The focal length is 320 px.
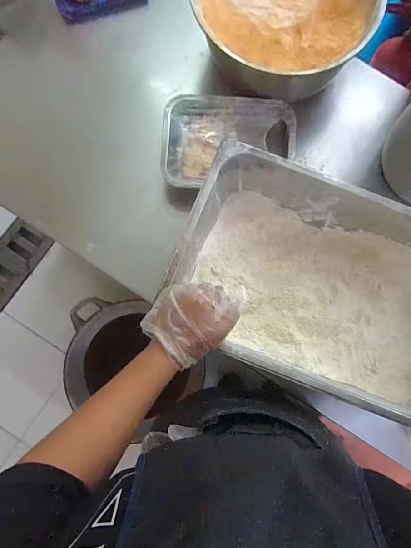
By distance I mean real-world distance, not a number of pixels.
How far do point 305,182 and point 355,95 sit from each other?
0.30 meters

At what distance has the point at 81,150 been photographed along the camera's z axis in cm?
112.6

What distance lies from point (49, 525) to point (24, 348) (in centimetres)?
149.9

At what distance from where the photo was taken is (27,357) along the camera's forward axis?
1.60 metres

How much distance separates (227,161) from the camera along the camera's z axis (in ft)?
1.76

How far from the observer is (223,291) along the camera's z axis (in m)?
0.48

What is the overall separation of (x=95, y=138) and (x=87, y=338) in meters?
0.69

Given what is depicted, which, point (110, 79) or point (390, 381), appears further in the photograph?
point (110, 79)

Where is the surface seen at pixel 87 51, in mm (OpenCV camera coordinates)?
(-299, -574, 946)

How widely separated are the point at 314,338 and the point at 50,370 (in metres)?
1.52

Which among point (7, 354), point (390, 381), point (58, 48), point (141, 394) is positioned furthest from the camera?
point (7, 354)

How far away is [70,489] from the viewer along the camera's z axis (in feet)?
1.06

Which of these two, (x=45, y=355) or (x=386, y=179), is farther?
(x=45, y=355)

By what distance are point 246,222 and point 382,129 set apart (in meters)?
0.38

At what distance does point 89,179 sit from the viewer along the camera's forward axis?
1.16 m

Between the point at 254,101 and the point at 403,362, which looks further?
the point at 254,101

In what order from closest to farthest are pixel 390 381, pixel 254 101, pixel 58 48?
pixel 390 381 < pixel 254 101 < pixel 58 48

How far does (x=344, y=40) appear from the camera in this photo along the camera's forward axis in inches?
26.45

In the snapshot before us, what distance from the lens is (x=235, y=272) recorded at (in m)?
0.64

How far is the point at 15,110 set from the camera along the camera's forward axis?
3.173 feet

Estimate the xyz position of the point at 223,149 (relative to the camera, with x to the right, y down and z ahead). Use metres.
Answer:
(0.034, -0.196, 0.540)

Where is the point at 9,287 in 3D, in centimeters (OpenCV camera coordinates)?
(-85.6, 7.7, 149.9)

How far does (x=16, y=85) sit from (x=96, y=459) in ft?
3.17
